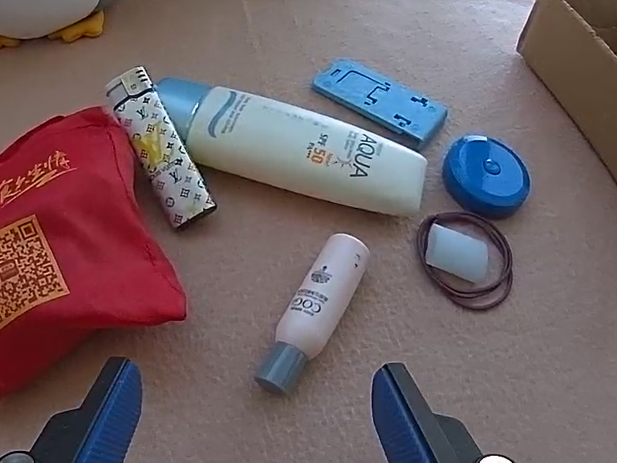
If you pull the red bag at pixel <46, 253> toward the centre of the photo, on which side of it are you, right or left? Right
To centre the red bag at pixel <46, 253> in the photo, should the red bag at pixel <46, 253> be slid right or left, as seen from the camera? Right
